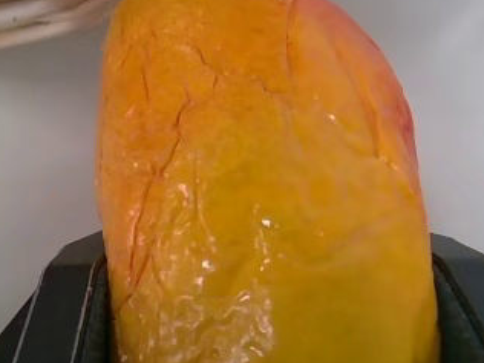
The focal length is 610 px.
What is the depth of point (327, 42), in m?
0.074
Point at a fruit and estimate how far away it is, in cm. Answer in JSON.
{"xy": [259, 195], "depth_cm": 6.3}
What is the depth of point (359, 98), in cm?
7.2
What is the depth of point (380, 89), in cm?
7.5
